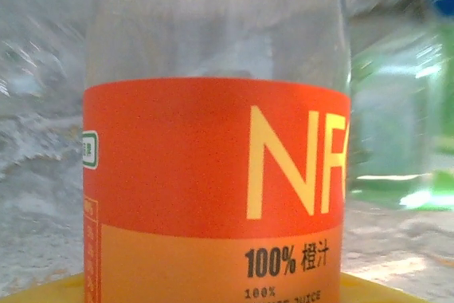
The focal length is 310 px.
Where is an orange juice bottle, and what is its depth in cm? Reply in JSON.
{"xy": [216, 135], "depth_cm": 4.9}
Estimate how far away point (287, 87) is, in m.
0.052
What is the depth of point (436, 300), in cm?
14.1
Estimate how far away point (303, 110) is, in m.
0.053
